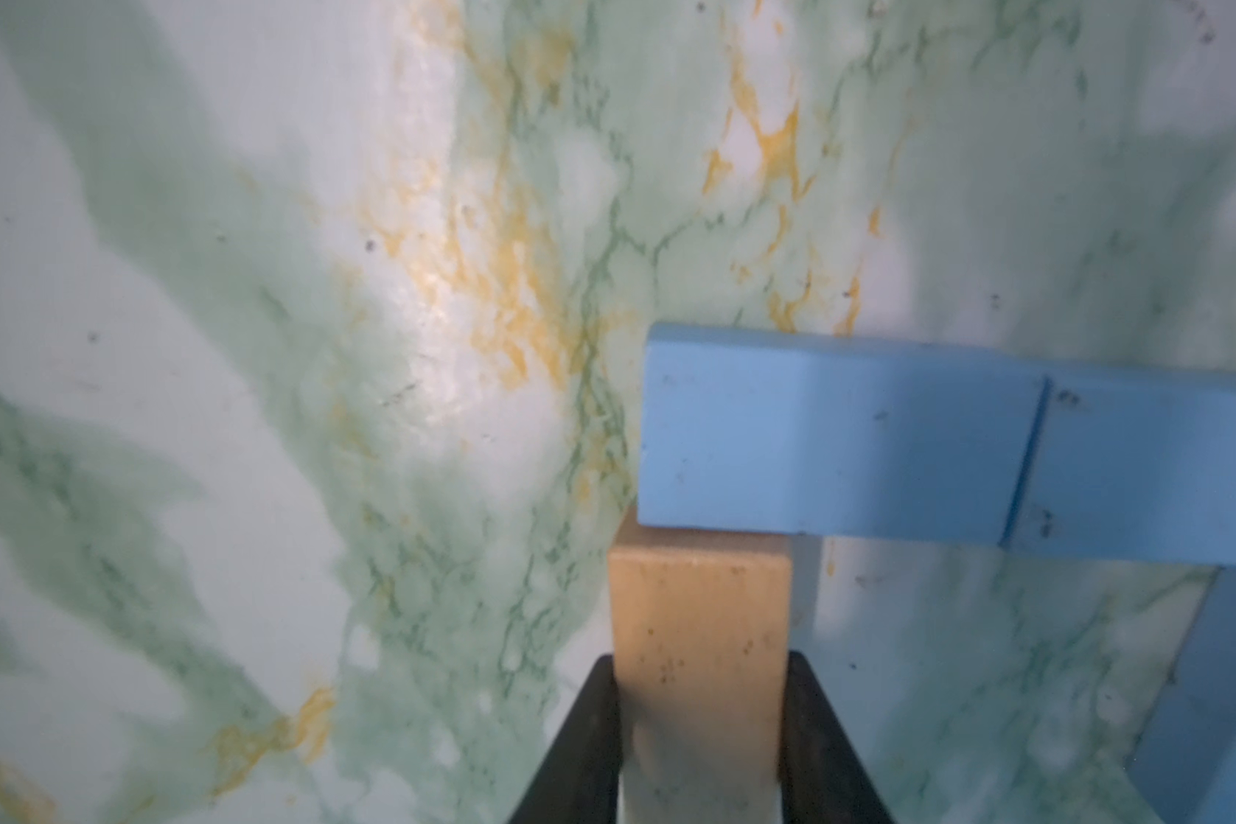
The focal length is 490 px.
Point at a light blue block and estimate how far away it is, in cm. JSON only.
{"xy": [797, 434], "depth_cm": 7.7}
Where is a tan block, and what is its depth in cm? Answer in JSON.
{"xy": [699, 587], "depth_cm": 7.7}
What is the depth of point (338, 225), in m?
0.081
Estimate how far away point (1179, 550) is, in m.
0.085
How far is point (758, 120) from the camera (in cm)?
7.8
